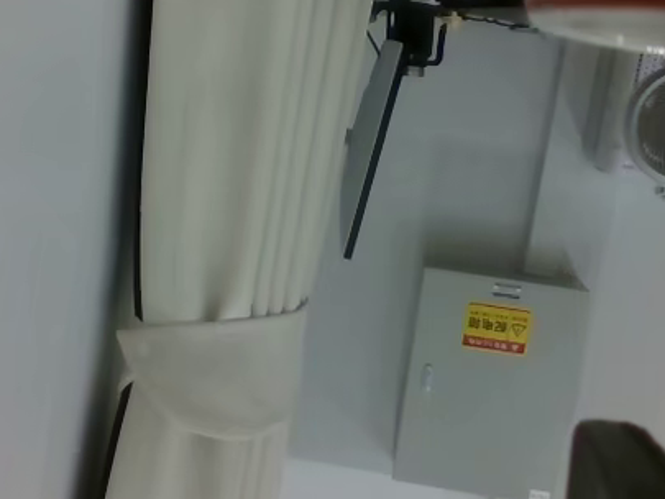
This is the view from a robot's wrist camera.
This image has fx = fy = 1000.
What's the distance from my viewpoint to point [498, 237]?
271 cm
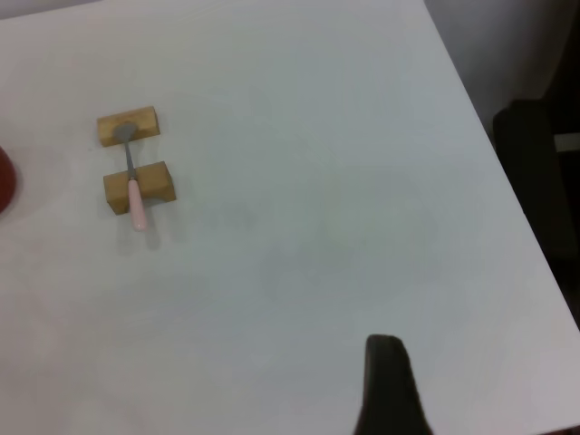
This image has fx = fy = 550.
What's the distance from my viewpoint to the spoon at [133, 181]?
52 cm
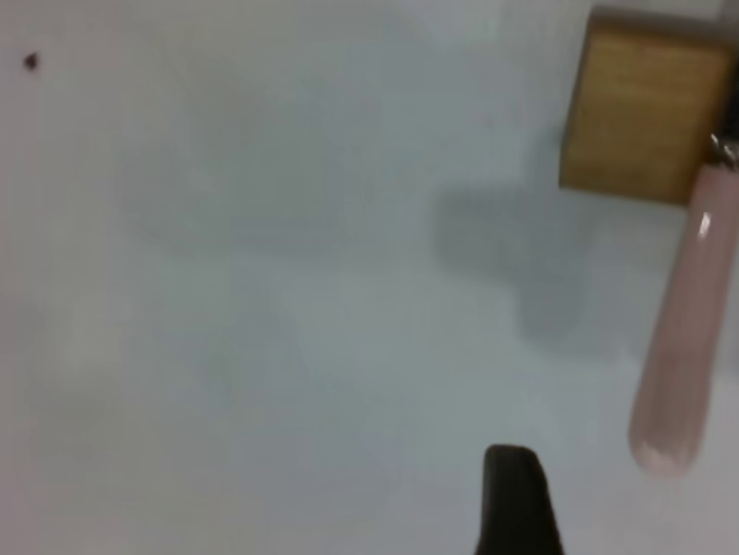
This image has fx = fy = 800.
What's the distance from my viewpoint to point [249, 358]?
24 cm
